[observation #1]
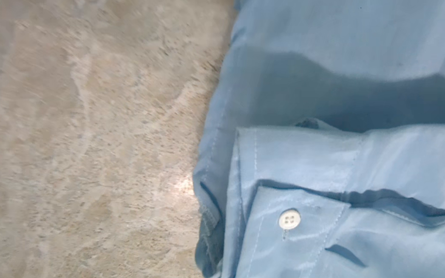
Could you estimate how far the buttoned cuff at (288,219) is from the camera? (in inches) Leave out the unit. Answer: 5.4
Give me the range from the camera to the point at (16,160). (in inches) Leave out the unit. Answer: 7.2
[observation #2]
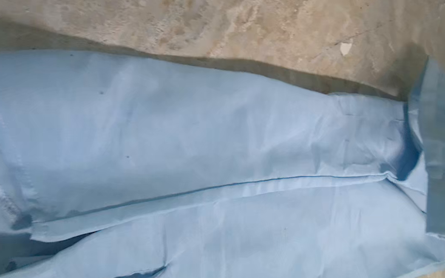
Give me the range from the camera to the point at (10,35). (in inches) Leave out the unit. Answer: 9.7
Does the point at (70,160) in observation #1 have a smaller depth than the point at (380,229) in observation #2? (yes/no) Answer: yes
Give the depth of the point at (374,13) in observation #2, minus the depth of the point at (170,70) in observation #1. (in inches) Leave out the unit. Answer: 8.0
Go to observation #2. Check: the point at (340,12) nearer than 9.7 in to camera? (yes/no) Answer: no
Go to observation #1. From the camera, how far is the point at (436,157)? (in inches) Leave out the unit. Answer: 5.1
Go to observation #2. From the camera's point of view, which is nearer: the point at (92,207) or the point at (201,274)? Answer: point at (92,207)
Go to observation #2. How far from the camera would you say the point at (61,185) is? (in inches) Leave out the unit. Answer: 9.5
